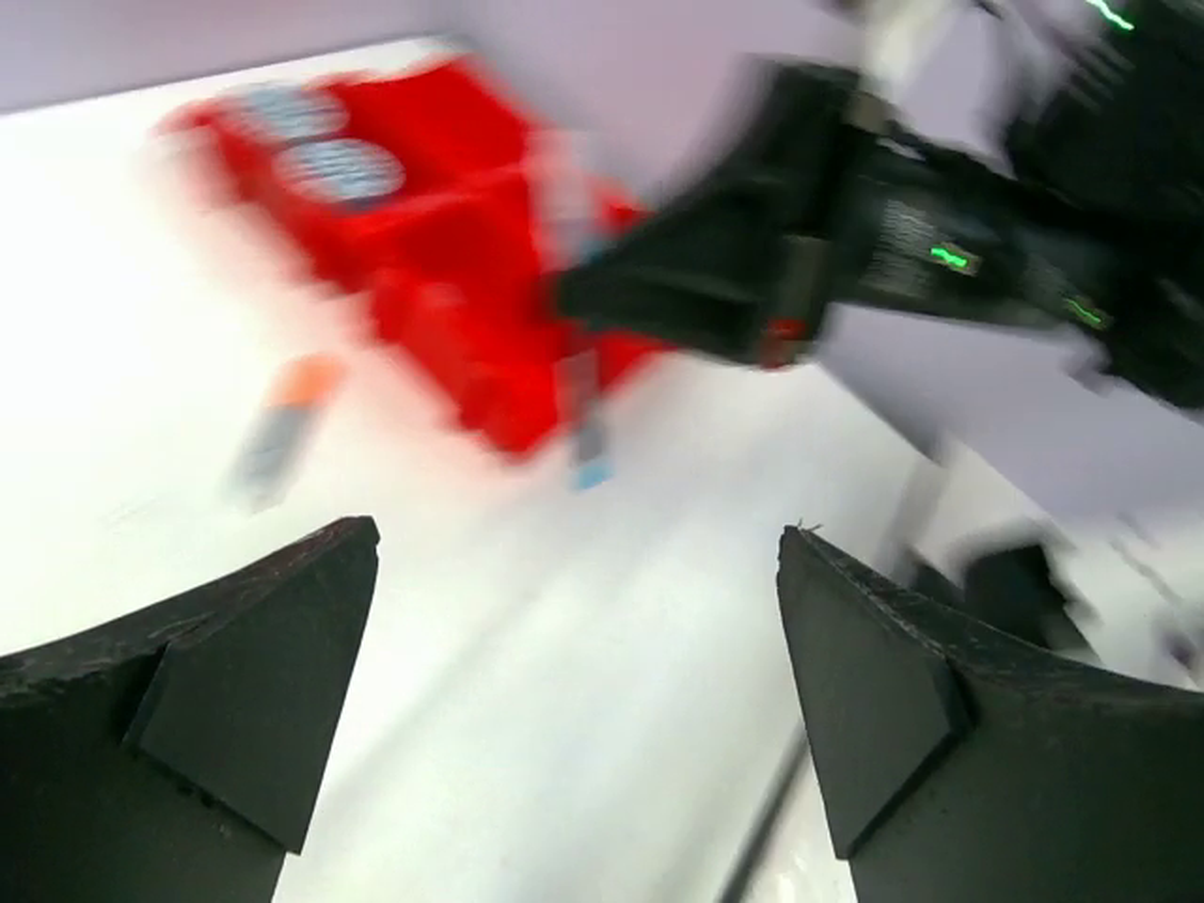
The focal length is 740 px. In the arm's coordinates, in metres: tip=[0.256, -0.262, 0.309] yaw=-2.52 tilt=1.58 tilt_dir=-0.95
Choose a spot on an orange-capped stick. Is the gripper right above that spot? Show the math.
Orange-capped stick: at (303, 390)
Where the gripper would land: (358, 848)
Error right in the image ~ -0.093 m
Error up in the image ~ 0.261 m
Image right, in the arm's axes = (cos(yaw), sin(yaw)) = (cos(-2.52), sin(-2.52)) = (-0.813, -0.582)
Image up, in the arm's axes = (-sin(yaw), cos(yaw)) = (0.582, -0.813)
Move = error right * image right + error up * image up = -0.093 * (-0.813, -0.582) + 0.261 * (0.582, -0.813) = (0.228, -0.158) m
Target = tip + move = (0.256, -0.262) + (0.228, -0.158) = (0.484, -0.420) m
Length of the move = sqrt(0.228**2 + (-0.158)**2) = 0.277 m
Lined up (within 0.02 m)? 0.277 >= 0.02, so no
